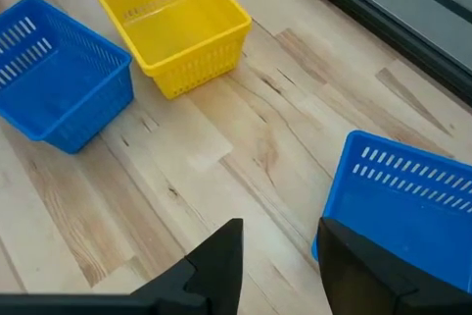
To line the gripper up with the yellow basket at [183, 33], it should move 9.1cm left and 8.1cm up.
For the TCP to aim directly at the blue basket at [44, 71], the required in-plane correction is 24.9cm left and 4.1cm up.
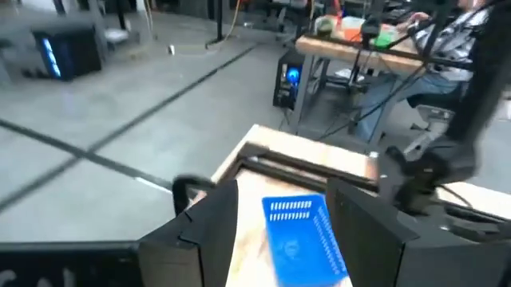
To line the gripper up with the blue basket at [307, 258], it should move 7.2cm right and 26.5cm down.
